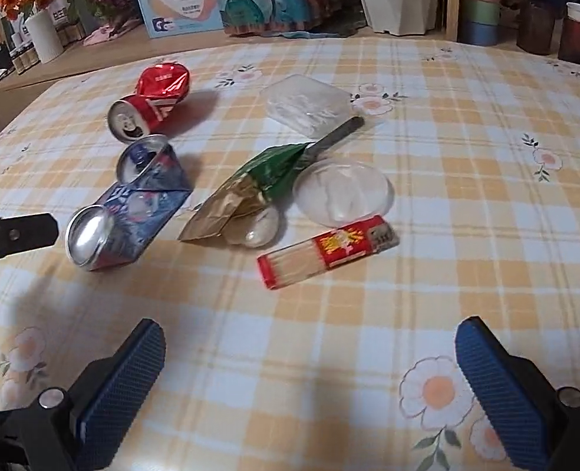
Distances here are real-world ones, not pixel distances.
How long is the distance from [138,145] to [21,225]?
0.495 ft

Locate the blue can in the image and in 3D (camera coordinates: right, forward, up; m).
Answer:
(129, 209), at (-0.127, 0.266, 0.019)

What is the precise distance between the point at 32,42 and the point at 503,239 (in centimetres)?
156.4

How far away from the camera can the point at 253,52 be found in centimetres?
48.4

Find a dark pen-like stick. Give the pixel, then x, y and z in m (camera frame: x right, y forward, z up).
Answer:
(338, 136), at (0.042, 0.305, 0.086)

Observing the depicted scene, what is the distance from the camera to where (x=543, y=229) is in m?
0.210

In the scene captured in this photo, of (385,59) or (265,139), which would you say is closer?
(265,139)

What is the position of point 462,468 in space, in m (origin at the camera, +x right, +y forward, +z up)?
(0.078, 0.130, -0.111)

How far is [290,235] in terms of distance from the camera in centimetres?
24.2

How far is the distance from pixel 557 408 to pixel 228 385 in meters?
0.156

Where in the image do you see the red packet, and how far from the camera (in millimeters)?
(329, 251), 216 millimeters

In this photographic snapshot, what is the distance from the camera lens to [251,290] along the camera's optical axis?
0.217 meters

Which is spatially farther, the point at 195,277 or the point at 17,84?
the point at 17,84

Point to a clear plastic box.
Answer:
(309, 103)

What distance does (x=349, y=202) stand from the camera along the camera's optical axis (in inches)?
9.92

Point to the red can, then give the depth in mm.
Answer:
(152,100), 317 mm

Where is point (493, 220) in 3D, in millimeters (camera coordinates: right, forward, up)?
(140, 223, 9)

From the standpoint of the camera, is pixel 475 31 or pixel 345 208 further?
pixel 475 31

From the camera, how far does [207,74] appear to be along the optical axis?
17.82 inches

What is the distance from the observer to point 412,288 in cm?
20.0

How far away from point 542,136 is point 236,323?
0.317 meters

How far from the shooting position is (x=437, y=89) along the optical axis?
1.144 ft

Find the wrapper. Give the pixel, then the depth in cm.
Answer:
(247, 192), 23.4 cm
